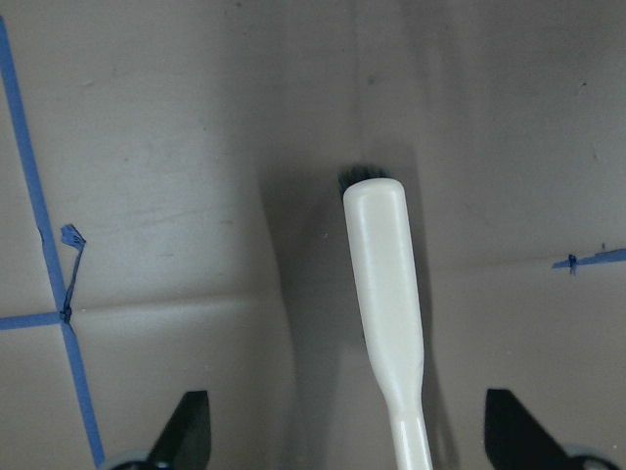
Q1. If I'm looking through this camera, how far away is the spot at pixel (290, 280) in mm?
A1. Approx. 345mm

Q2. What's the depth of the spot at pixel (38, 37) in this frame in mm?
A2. Approx. 300mm

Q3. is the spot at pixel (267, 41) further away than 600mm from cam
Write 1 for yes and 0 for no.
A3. 0

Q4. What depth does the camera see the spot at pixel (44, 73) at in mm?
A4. Approx. 305mm

